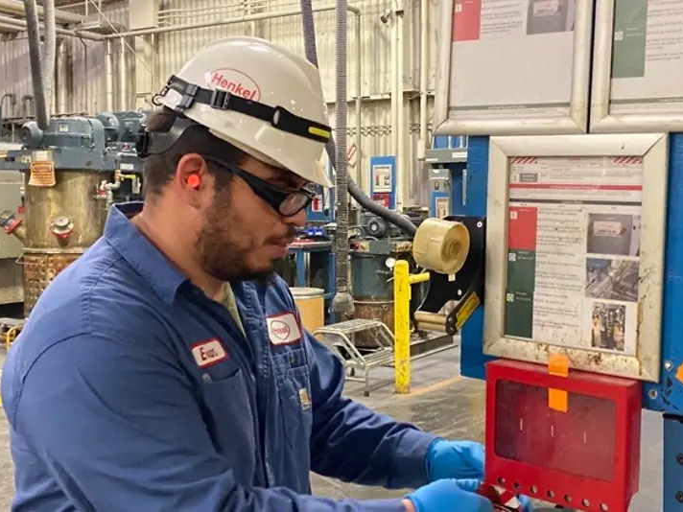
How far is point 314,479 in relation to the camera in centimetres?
440

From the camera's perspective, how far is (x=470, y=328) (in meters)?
1.81

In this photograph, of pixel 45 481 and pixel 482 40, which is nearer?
pixel 45 481

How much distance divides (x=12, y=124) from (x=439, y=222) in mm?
13235

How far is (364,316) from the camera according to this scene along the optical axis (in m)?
7.35

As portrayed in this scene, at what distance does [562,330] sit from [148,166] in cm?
81

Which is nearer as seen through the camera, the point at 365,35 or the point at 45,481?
the point at 45,481

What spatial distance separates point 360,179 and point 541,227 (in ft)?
29.6

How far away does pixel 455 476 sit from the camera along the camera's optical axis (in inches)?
74.1

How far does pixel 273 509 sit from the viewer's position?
4.46 feet

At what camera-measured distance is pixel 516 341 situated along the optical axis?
173 cm

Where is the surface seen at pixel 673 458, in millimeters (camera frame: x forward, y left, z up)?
(1638, -616, -376)

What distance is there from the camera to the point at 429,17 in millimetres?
9741

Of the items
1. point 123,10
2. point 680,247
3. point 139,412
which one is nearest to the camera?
point 139,412

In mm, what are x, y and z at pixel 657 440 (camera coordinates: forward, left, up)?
(4153, -1485, -868)

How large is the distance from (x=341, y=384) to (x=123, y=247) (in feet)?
2.08

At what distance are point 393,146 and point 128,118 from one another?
3064 millimetres

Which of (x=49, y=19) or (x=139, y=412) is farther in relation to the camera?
(x=49, y=19)

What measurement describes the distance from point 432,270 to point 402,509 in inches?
18.4

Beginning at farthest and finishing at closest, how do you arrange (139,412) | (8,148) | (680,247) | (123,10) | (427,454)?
1. (123,10)
2. (8,148)
3. (427,454)
4. (680,247)
5. (139,412)

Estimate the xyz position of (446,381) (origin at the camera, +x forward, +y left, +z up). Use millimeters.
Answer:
(6340, -747, -889)

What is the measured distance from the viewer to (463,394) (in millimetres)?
5884

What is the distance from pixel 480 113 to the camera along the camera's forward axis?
1731 millimetres
